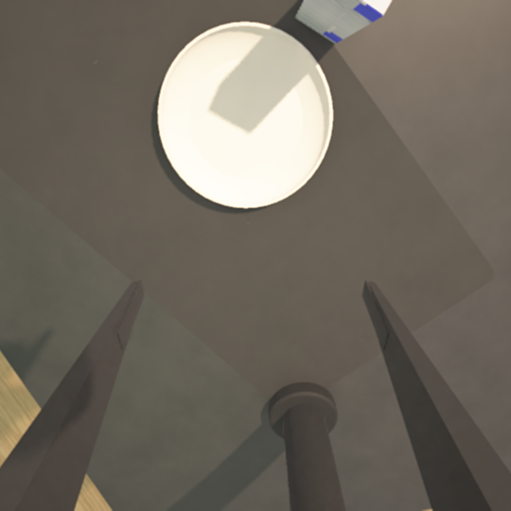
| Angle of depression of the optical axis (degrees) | 66° |
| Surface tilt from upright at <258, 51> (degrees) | 71° |
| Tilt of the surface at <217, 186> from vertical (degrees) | 64° |
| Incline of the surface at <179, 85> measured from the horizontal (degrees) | 26° |
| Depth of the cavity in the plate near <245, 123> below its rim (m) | 0.015 m |
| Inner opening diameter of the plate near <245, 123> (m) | 0.153 m |
